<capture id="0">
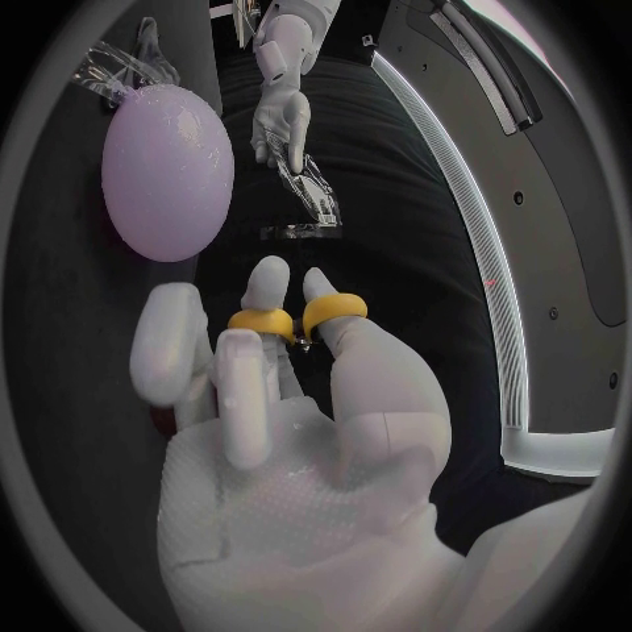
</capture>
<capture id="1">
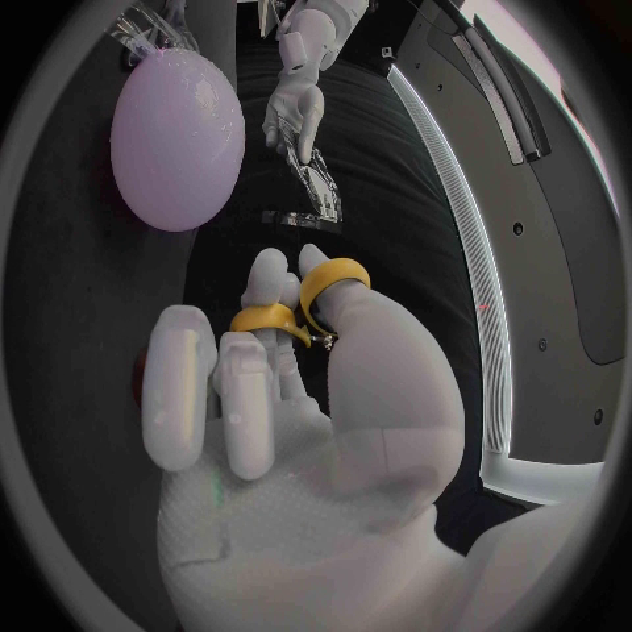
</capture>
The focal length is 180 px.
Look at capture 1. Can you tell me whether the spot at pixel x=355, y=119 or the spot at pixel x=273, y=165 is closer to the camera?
spot at pixel x=273, y=165
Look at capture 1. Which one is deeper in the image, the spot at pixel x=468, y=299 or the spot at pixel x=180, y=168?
spot at pixel x=468, y=299
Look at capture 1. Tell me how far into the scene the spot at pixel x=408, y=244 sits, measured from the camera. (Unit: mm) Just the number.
937
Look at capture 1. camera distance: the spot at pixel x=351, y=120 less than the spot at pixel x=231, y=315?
no
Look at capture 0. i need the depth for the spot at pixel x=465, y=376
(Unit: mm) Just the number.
790
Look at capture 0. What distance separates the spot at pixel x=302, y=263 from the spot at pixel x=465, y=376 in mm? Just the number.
1062
